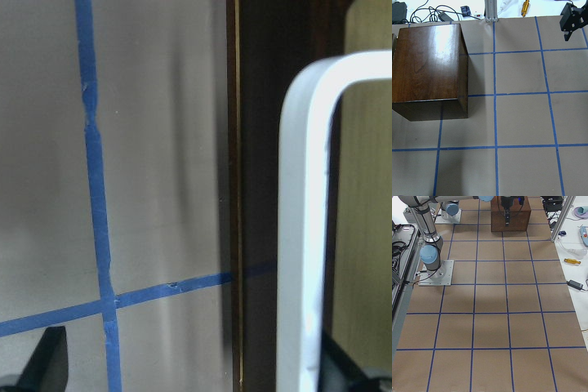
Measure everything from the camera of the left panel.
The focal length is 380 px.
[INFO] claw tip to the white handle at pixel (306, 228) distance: 6.9 centimetres
